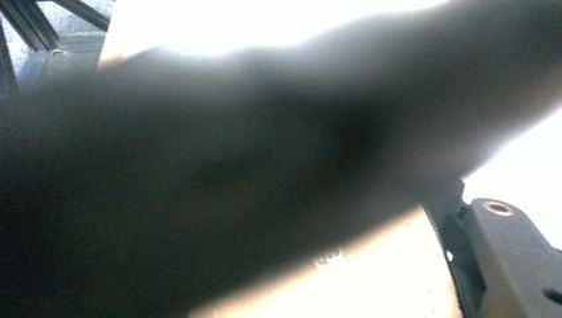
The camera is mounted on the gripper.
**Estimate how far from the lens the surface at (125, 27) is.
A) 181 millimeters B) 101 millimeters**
A

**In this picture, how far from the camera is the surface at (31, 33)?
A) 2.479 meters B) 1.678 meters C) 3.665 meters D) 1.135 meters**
D

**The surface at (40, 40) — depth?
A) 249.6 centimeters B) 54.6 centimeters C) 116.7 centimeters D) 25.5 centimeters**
C

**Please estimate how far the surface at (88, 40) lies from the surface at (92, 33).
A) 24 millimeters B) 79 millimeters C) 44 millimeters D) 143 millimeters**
C

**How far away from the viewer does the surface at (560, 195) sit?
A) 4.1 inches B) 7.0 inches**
A

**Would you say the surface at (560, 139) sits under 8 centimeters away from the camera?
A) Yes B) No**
B

